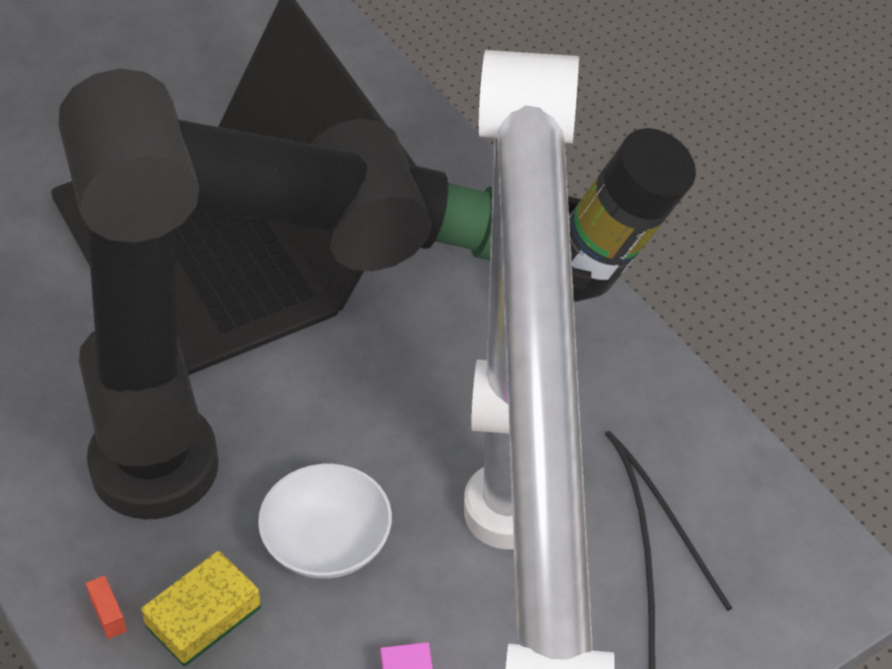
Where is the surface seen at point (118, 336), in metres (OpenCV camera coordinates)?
(-0.297, 0.002, 1.675)

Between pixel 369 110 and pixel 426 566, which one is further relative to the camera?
pixel 369 110

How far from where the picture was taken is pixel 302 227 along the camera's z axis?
2059 mm

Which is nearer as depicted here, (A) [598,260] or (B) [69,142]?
(B) [69,142]

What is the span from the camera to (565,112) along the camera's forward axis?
1.403 m

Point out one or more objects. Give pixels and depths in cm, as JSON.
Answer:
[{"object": "block", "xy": [106, 607], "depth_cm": 175.6}, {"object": "sponge", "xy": [201, 608], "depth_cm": 175.0}]

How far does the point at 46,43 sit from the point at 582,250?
862 mm

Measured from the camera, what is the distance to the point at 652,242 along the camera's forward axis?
2.928 metres

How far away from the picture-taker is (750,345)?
2.796 m

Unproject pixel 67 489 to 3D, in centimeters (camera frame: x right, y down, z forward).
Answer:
(-38.5, 15.8, 187.6)

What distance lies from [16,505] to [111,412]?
208mm

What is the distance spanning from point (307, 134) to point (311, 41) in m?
0.103

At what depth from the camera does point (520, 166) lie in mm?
1387

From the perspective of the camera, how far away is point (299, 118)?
2.064 m

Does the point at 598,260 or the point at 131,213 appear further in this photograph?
the point at 598,260

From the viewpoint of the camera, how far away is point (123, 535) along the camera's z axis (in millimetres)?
1842

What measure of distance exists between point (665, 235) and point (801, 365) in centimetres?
32.2

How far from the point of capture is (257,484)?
188.1 cm
